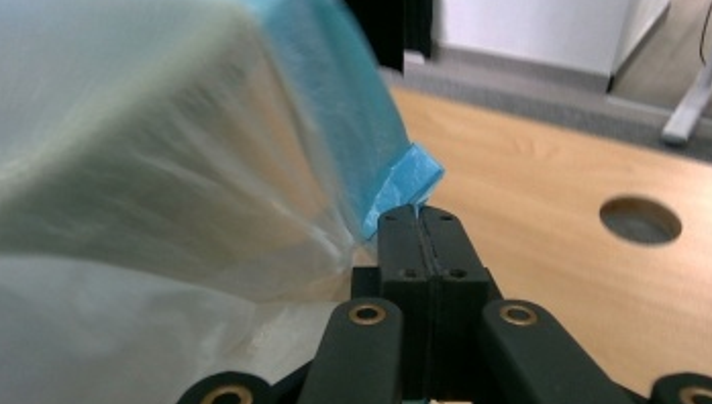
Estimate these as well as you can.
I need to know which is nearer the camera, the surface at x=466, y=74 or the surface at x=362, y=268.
Looks like the surface at x=362, y=268.
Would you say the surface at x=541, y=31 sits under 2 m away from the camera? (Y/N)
Y
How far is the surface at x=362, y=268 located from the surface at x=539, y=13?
~1.69 m
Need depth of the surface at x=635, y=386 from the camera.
Its depth is about 0.21 m.
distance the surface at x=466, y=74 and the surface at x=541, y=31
I'd say 0.33 m.
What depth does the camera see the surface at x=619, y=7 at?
I'd estimate 1.37 m.
